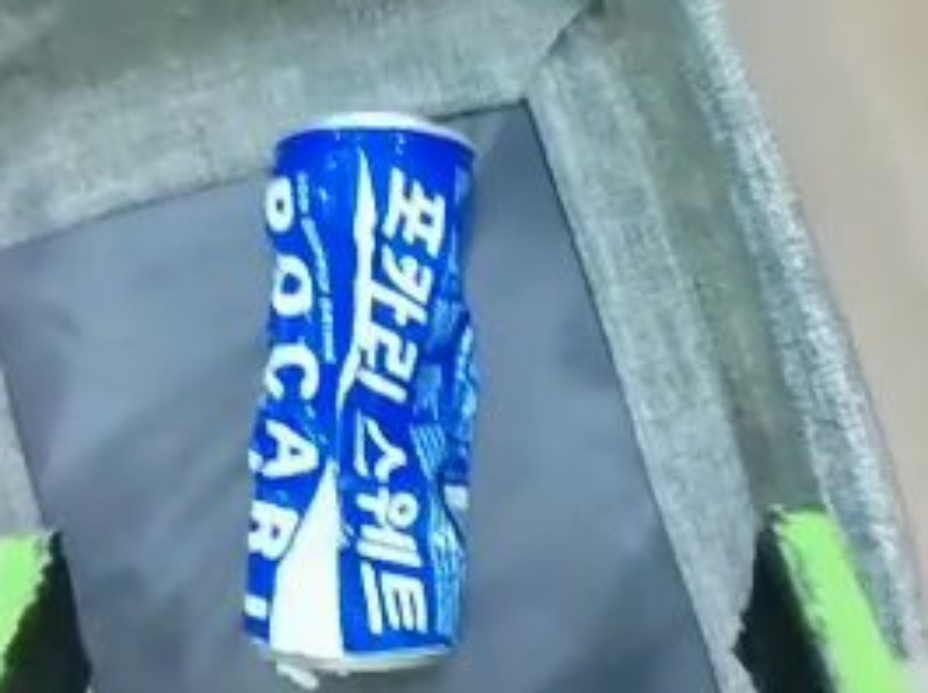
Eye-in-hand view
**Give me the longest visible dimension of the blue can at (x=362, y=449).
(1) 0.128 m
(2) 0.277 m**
1

